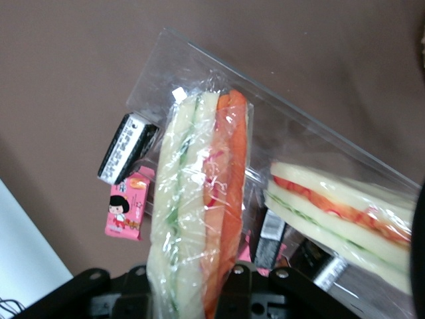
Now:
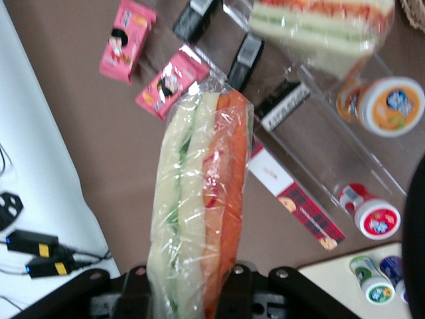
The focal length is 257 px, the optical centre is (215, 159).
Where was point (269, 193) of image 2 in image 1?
hidden
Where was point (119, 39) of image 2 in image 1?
[119, 206]
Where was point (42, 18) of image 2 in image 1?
[39, 183]
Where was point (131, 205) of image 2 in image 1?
out of view
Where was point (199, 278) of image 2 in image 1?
moved
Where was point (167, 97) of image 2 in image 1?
hidden
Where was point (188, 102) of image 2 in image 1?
moved
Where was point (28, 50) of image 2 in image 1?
[31, 215]
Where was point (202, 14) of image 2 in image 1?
hidden
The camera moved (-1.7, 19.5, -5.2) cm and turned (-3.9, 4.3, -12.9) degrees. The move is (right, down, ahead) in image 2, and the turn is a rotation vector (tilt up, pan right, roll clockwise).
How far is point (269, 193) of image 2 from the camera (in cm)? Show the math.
In image 1: hidden, so can't triangulate
Estimated depth ~ 53.5 cm
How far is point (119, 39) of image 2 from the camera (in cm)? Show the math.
In image 1: (119, 206)
Lens distortion: small
Corrected for the turn = (119, 206) rotated by (3.9, -4.3, 12.9) degrees = (91, 164)
Disparity in y = 164 - 39 = 125 px
Pixels from centre = 164 - 159 = 5 px
Depth = (focal length * move down - pixels from centre * move ahead) / disparity = (257 * 19.5 - 5 * (-5.2)) / 125 = (5011.5 - (-26)) / 125 = 5037.5 / 125 = 40.3 cm
